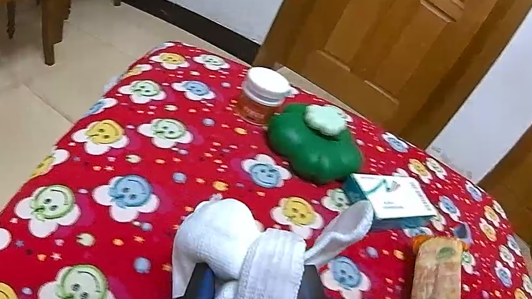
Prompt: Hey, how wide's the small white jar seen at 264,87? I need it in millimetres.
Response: 40 millimetres.

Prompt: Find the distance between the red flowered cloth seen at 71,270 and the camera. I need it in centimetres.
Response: 15.0 centimetres.

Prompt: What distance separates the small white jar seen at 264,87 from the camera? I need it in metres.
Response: 0.277 metres.

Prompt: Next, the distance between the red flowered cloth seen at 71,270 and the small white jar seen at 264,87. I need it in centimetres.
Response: 21.2 centimetres.

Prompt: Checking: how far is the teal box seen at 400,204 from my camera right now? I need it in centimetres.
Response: 27.0 centimetres.

